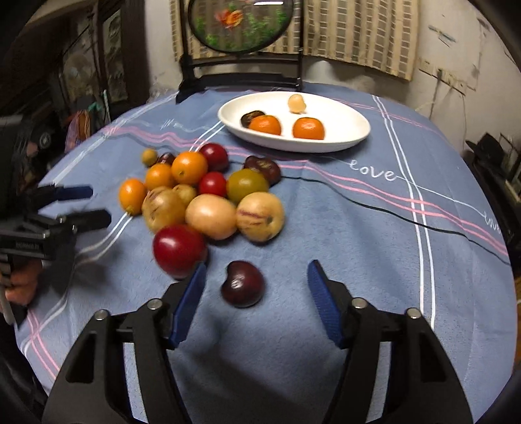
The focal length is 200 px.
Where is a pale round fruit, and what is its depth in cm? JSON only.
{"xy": [261, 218], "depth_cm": 14.9}
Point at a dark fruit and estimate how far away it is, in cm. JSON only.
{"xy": [243, 287], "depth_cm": 12.2}
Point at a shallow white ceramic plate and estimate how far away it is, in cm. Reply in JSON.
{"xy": [346, 125], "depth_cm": 30.8}
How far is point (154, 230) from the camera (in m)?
0.16
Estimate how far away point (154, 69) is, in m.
1.17
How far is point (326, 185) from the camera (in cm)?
20.4
